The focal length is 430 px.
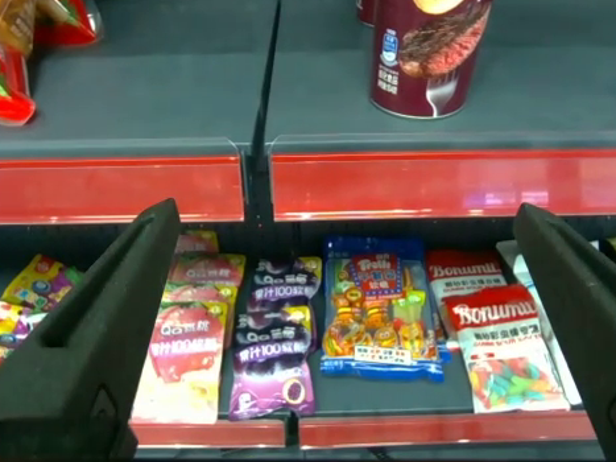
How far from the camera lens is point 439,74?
0.256 metres

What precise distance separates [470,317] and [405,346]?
10.5cm

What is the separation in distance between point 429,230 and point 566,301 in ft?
2.149

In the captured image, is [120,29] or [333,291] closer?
[120,29]

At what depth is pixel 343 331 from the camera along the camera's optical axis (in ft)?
1.994

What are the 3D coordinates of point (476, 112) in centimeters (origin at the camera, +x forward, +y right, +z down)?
(28.3, 11.1, -7.8)

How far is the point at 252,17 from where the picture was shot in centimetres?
43.6

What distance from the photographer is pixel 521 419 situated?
0.560m

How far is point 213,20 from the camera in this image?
430 mm

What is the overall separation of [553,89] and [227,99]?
23.5 centimetres

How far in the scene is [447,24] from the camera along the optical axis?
0.237 metres

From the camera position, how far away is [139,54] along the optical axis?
1.244ft

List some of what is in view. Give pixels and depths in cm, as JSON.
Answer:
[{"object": "crinkly packets", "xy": [377, 314], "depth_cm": 62.4}]

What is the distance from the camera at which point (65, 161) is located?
0.880ft

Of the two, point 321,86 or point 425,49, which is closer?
point 425,49

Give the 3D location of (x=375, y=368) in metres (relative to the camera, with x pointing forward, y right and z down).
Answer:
(0.577, 0.090, 0.186)

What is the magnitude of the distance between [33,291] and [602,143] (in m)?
0.794

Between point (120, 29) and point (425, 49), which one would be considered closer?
point (425, 49)
